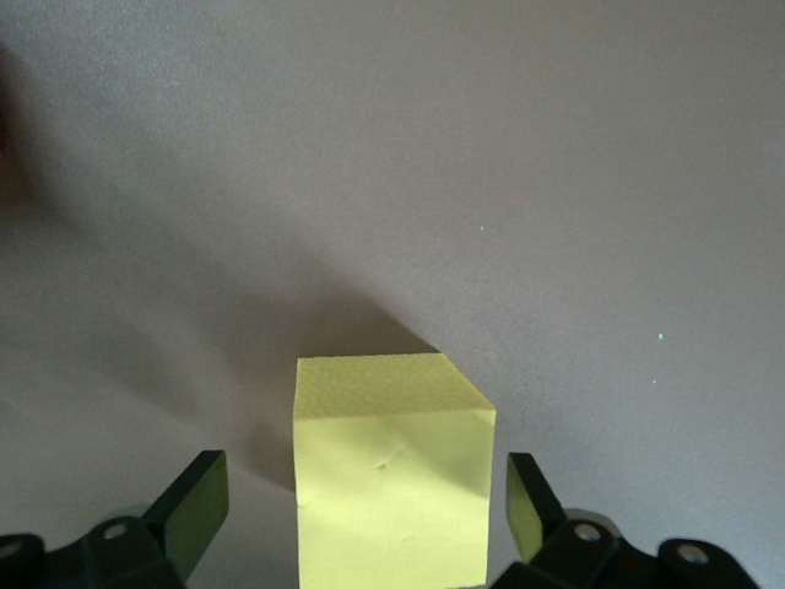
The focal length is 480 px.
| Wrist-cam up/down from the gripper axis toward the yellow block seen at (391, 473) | Up |
